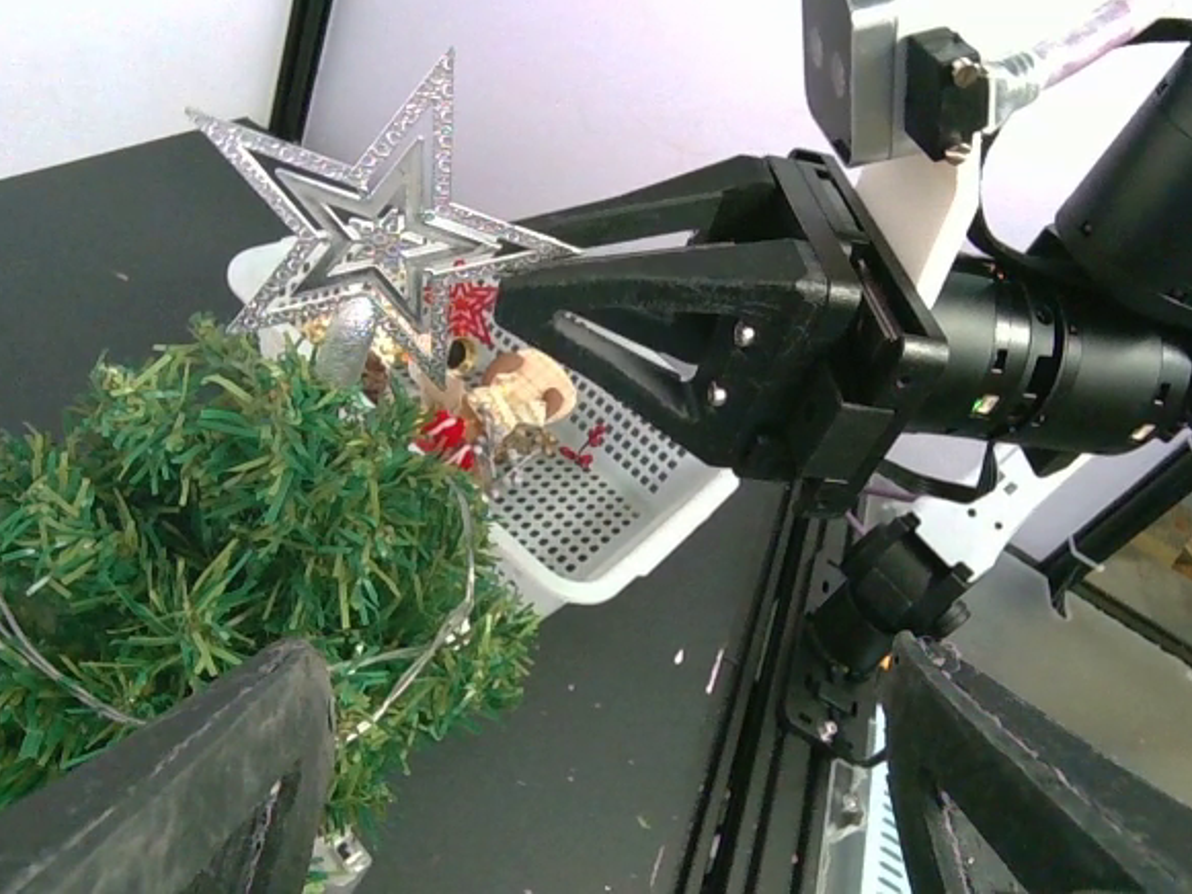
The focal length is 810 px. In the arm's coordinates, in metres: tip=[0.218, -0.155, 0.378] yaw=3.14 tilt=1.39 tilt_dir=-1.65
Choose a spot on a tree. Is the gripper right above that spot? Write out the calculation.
Tree: pixel (257, 546)
Where the gripper would land: below the picture
Gap right in the picture ≈ -0.063 m
Gap up in the picture ≈ 0.104 m
Picture right, in the arm's axes = (cos(yaw), sin(yaw)) = (cos(3.14), sin(3.14)) = (-1.000, 0.002)
Picture up, in the arm's axes = (-sin(yaw), cos(yaw)) = (-0.002, -1.000)
Move = gap right × picture right + gap up × picture up = -0.063 × (-1.000, 0.002) + 0.104 × (-0.002, -1.000) = (0.063, -0.104) m
New position = tip + move = (0.218, -0.155) + (0.063, -0.104) = (0.281, -0.259) m
Length of the move = √(0.063² + (-0.104)²) = 0.122 m
Lined up (within 0.02 m)? 0.122 ≥ 0.02, so no
